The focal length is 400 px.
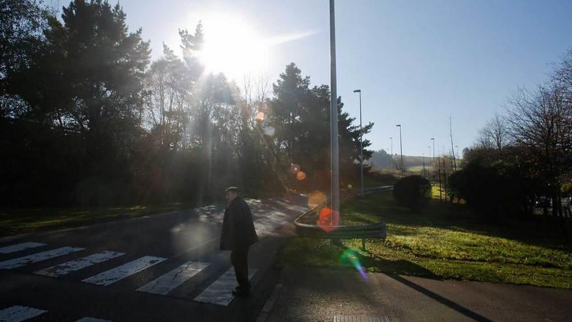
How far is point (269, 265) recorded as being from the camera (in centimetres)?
885

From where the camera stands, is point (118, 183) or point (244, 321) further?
point (118, 183)

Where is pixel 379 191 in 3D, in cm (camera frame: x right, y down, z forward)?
(1194, 388, 5062)

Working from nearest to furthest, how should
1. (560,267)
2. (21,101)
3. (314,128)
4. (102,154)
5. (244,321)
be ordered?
1. (244,321)
2. (560,267)
3. (21,101)
4. (102,154)
5. (314,128)

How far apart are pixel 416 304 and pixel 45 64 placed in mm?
28803

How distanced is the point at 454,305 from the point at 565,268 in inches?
211

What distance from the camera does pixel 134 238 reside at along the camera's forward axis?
442 inches

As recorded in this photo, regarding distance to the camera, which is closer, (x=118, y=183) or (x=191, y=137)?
(x=118, y=183)

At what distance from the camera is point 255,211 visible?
71.3 feet

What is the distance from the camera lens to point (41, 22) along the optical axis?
27062 mm

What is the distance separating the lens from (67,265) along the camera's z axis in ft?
25.7

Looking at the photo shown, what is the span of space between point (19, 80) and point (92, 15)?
12070 mm

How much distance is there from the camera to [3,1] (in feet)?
81.4

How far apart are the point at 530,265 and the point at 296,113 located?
46716mm

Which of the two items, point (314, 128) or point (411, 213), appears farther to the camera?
point (314, 128)

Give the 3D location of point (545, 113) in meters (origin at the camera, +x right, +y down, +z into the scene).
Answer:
(12.51, -2.29, 19.23)

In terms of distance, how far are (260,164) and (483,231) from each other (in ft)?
103

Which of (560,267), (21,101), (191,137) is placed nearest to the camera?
(560,267)

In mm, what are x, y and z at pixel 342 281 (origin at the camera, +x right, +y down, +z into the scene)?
(1054, 2240, 7379)

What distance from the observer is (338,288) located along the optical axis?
6.98m

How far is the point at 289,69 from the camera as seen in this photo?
5491cm

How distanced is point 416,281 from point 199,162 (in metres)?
33.1

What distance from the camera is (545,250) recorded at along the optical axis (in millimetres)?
12781
